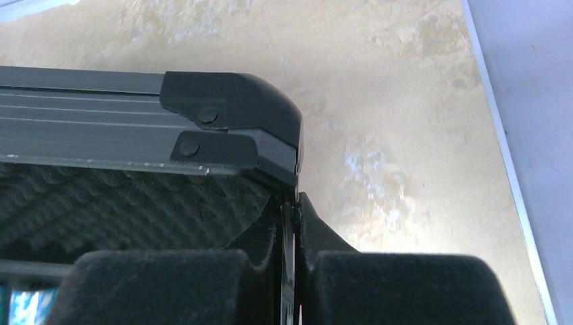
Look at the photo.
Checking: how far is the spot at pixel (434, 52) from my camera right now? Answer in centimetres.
It's about 30.7 centimetres away.
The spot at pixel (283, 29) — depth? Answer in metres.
It's roughly 0.313 metres from the lens.
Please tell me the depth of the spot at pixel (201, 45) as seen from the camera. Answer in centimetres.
Approximately 31.8 centimetres.
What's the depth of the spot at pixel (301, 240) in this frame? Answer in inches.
Its depth is about 3.4 inches.
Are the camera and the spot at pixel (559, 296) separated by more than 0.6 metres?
Nope.
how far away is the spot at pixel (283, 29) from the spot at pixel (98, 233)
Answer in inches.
My estimate is 10.3 inches.
